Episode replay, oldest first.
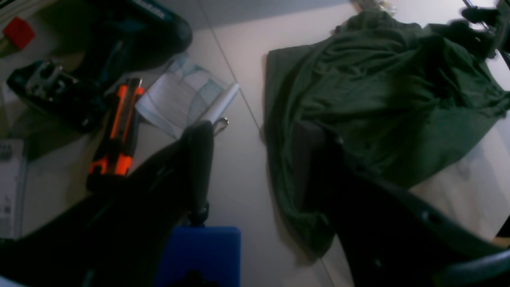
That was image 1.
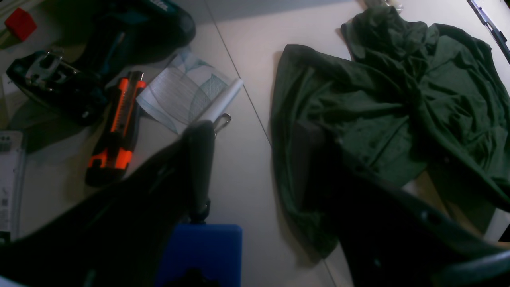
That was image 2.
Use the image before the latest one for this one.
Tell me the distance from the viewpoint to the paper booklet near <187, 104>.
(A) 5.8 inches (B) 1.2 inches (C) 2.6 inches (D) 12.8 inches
(D)
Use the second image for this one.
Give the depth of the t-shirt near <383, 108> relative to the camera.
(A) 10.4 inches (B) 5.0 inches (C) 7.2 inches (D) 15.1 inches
(D)
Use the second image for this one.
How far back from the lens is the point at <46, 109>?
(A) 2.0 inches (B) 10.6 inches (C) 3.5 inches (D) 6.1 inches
(B)
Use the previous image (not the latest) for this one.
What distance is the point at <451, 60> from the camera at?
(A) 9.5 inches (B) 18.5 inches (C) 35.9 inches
(B)
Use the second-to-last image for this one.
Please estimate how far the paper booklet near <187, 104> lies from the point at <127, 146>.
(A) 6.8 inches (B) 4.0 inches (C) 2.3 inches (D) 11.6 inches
(B)
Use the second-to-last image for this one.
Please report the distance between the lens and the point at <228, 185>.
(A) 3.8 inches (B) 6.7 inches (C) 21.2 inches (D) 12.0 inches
(D)
